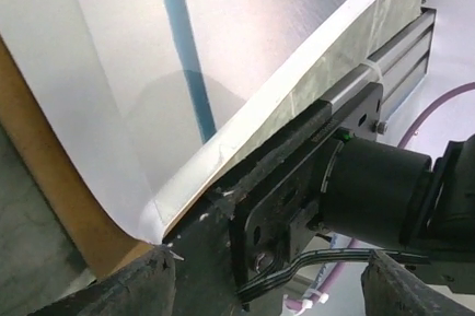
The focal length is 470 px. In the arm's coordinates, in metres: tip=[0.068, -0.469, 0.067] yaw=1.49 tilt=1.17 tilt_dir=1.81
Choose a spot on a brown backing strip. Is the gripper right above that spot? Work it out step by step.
Brown backing strip: at (109, 248)
Spot straight below the gripper: (148, 217)
Offset right in the image ≈ -0.018 m
Offset up in the image ≈ -0.002 m
Image right, in the arm's axes = (cos(yaw), sin(yaw)) = (cos(1.49), sin(1.49)) = (0.081, 0.997)
Image up, in the arm's axes = (-sin(yaw), cos(yaw)) = (-0.997, 0.081)
Move = offset right × image right + offset up × image up = -0.018 × (0.081, 0.997) + (-0.002) × (-0.997, 0.081) = (0.001, -0.018) m
Target = tip + move = (0.068, -0.469) + (0.001, -0.018) = (0.069, -0.487) m
Distance to move = √(0.001² + (-0.018)²) = 0.018 m
Lined up (within 0.02 m)? 0.018 < 0.02, so yes
